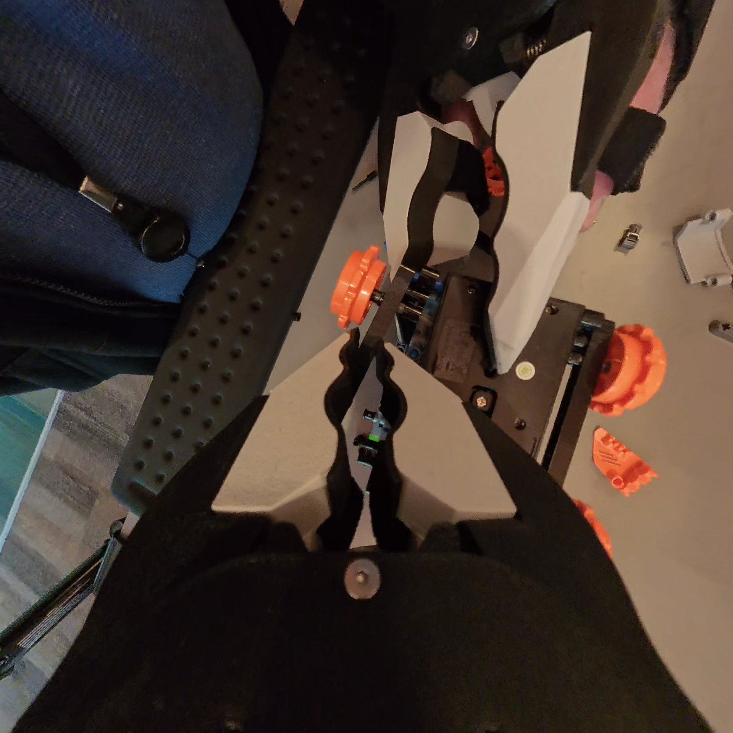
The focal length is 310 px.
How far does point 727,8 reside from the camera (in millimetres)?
209

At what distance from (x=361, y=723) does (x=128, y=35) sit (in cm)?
25.8

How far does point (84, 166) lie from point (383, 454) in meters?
0.21

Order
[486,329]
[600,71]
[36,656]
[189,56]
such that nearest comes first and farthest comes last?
[600,71] < [486,329] < [189,56] < [36,656]

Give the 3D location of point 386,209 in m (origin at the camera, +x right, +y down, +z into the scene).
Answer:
(0.010, -0.076, 0.149)

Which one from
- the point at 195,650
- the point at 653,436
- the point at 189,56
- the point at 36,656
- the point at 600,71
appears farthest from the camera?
the point at 36,656

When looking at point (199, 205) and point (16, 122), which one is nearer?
point (16, 122)

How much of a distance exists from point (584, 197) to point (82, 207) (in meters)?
0.23

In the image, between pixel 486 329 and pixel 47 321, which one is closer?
pixel 486 329

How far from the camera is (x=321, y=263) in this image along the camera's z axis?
0.878 ft

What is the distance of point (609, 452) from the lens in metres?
0.21

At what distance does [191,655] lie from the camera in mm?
41

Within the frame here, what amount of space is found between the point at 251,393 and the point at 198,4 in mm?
245

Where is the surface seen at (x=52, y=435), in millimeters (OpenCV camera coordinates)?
(-1652, 363, 1620)

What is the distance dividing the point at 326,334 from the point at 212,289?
0.11m

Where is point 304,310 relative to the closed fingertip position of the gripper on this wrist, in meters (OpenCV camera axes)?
(-0.055, -0.034, 0.117)

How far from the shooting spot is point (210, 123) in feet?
0.66

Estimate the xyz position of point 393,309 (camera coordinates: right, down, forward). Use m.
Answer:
(0.012, -0.026, 0.138)

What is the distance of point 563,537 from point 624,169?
12.0 cm

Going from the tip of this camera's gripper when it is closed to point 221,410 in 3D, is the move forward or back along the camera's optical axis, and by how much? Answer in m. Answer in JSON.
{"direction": "forward", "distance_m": 0.107}

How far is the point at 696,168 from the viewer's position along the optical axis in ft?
0.69

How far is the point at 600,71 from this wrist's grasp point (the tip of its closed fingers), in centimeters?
11.4

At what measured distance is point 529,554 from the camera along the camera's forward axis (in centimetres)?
5.7

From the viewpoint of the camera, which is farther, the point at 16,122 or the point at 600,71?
the point at 16,122

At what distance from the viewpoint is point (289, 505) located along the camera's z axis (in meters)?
0.06

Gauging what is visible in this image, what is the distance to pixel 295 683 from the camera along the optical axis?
0.129ft

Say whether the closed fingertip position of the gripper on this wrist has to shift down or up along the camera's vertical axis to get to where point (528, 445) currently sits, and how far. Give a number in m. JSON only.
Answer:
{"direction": "down", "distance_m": 0.047}
